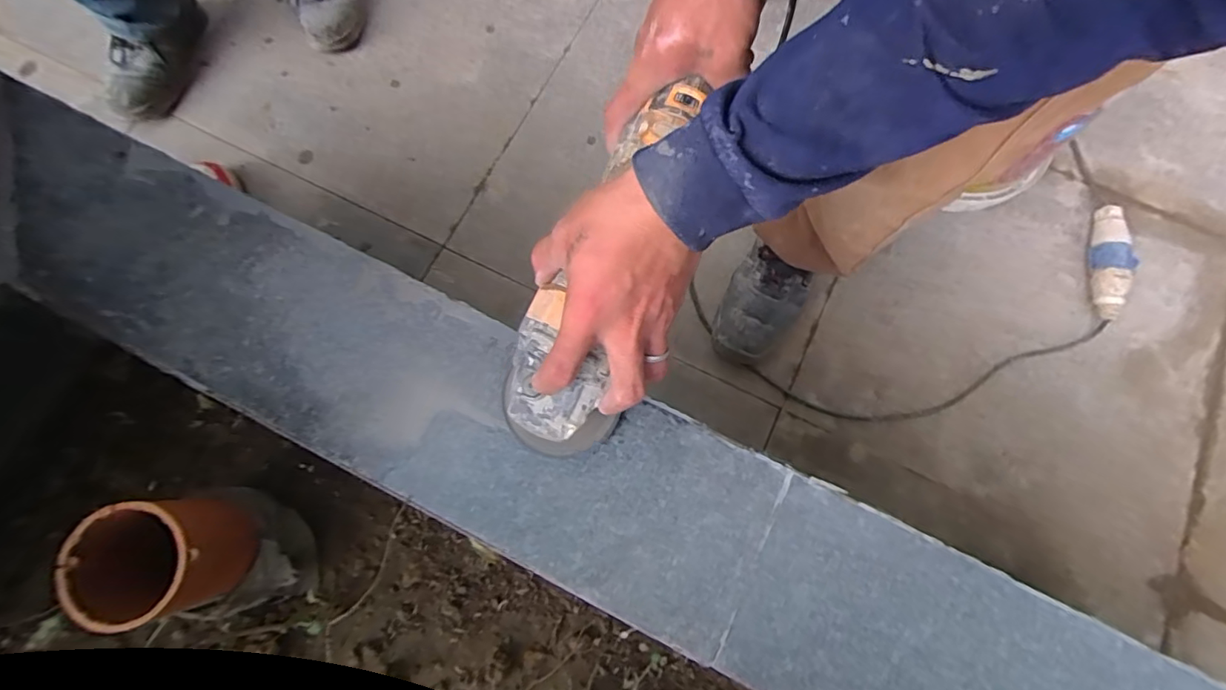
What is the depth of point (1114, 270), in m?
0.848
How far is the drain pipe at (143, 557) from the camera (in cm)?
40.5
